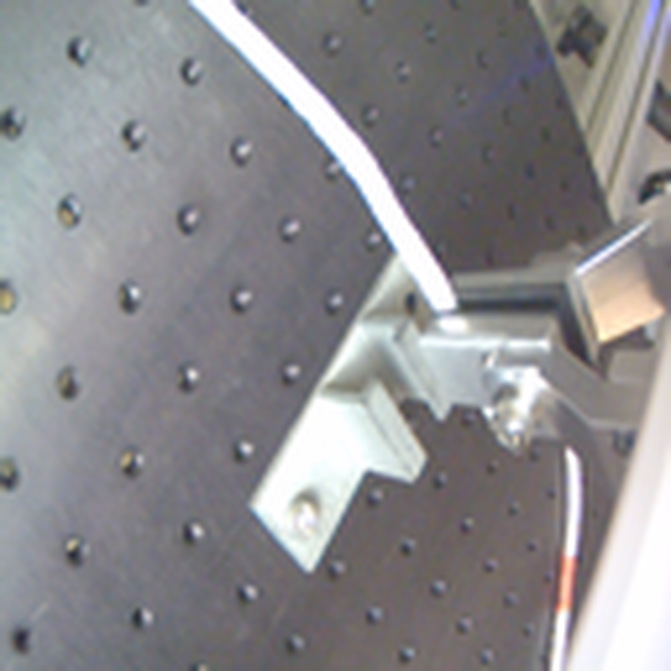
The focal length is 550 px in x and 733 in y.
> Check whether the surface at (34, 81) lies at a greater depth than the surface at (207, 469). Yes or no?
no
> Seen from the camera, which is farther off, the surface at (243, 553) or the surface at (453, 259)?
the surface at (453, 259)
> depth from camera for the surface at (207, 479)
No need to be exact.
0.16 m
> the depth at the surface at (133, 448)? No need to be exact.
0.15 m
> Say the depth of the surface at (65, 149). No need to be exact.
0.14 m
